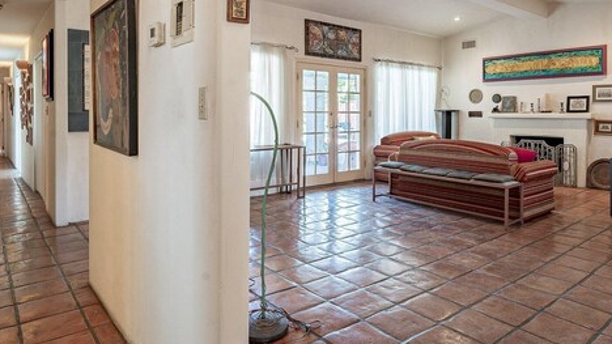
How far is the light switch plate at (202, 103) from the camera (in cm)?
150.9
